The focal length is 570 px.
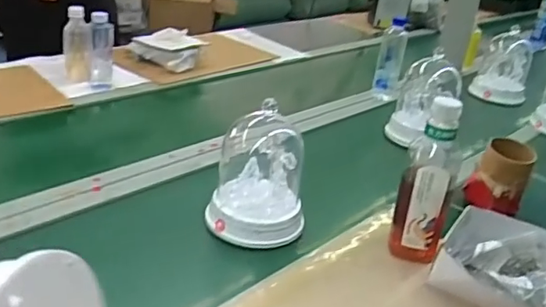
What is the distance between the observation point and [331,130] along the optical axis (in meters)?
1.740

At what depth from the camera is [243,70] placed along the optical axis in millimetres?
1651

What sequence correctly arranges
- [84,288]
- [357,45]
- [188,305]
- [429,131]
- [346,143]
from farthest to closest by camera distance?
[357,45]
[346,143]
[188,305]
[429,131]
[84,288]

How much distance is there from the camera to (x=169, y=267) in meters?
0.903

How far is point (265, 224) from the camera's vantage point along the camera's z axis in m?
0.875

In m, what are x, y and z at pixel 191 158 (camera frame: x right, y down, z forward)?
(-0.152, 0.009, 1.053)

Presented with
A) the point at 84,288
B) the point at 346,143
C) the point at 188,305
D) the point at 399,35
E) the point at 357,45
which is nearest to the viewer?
the point at 84,288

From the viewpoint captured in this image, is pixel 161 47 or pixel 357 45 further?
pixel 357 45

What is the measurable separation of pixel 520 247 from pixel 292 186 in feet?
1.153

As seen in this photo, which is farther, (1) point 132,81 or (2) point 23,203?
(1) point 132,81

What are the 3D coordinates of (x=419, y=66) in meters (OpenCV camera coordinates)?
(0.335, -0.199, 1.292)

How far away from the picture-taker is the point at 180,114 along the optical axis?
1626mm

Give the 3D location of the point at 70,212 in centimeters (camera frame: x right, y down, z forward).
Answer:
(-31.8, 9.3, 88.8)

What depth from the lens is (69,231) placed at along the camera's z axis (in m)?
0.873

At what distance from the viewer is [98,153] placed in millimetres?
1566

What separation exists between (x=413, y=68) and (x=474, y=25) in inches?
26.20

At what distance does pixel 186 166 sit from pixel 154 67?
0.629m

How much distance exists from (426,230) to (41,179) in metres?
1.042

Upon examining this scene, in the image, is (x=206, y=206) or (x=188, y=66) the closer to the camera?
(x=206, y=206)

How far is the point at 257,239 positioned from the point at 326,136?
932mm

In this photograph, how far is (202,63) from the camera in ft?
5.380

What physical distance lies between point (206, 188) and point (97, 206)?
0.178 metres

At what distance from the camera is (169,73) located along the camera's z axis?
1.542m
